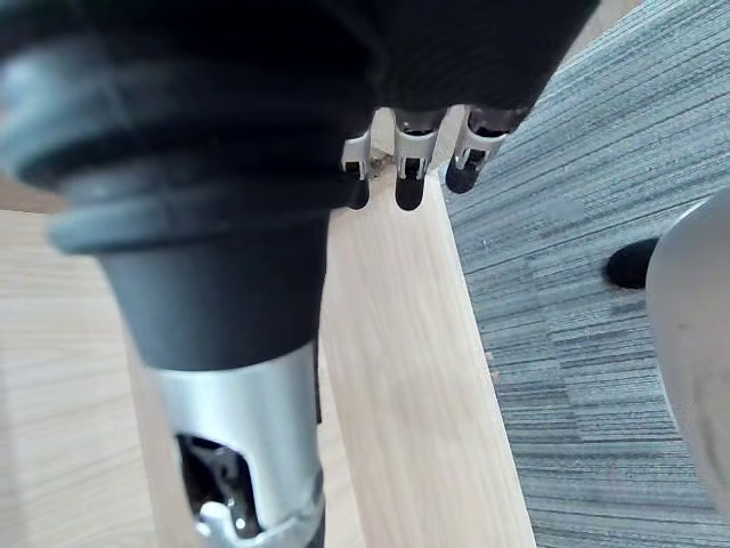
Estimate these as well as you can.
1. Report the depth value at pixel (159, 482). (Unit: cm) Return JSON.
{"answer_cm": 45.9}
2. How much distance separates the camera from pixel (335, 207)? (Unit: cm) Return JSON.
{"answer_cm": 6.2}
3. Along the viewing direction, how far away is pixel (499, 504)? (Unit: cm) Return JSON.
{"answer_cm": 55.5}
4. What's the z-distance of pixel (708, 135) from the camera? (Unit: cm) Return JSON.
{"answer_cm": 44.4}
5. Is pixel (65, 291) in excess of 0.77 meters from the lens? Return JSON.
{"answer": false}
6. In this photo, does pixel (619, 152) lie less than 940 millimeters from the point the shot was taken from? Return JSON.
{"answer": true}
